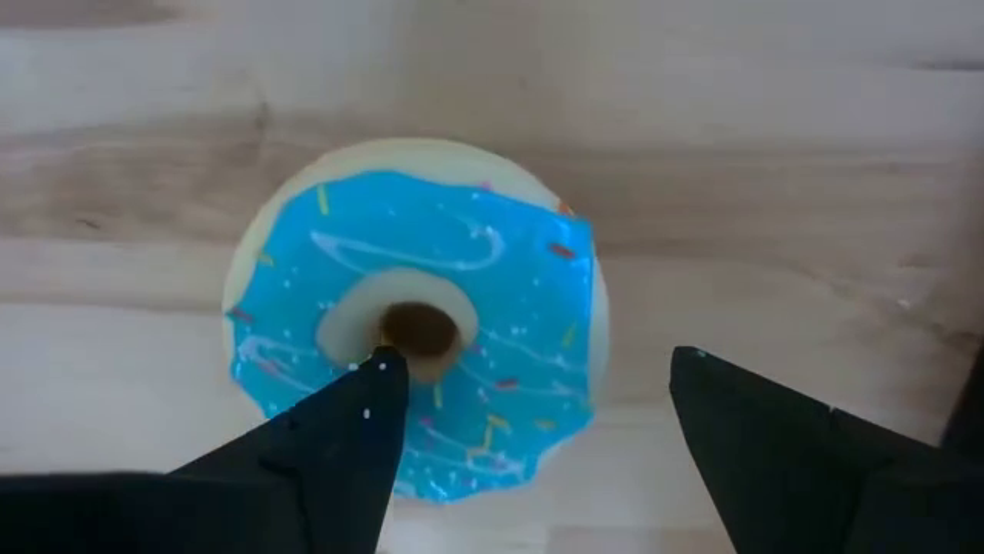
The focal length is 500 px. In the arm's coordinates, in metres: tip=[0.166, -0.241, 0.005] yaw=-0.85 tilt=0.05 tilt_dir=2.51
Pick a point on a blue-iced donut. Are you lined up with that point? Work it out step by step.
Blue-iced donut: pixel (374, 222)
Spot straight below the gripper: (541, 365)
Offset right in the picture: about -0.031 m
Offset up in the picture: about 0.034 m
Picture right, in the arm's axes = (cos(yaw), sin(yaw)) = (cos(-0.85), sin(-0.85)) = (0.660, -0.751)
Picture up, in the arm's axes = (-sin(yaw), cos(yaw)) = (0.751, 0.660)
Move = offset right * picture right + offset up * picture up = -0.031 * (0.660, -0.751) + 0.034 * (0.751, 0.660) = (0.005, 0.046) m
Target = tip + move = (0.166, -0.241) + (0.005, 0.046) = (0.171, -0.195) m
Length of the move = sqrt(0.005^2 + 0.046^2) = 0.046 m
Lined up (within 0.02 m)? 0.046 >= 0.02, so no
